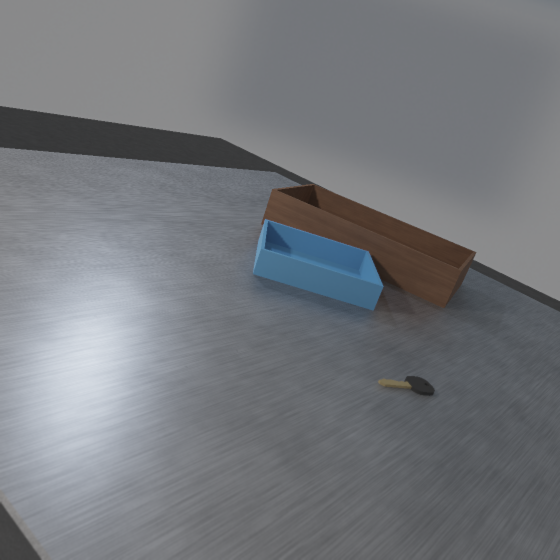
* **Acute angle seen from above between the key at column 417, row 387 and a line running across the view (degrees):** 19
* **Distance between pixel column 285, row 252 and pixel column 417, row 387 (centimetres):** 26
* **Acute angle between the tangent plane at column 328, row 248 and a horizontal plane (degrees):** 90
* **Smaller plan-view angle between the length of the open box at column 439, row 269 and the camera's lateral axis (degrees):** 27
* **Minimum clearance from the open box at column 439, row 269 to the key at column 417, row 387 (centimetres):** 21
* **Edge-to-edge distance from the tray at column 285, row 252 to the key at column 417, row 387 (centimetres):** 13
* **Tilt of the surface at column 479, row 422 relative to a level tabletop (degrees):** 0
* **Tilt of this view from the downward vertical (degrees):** 70
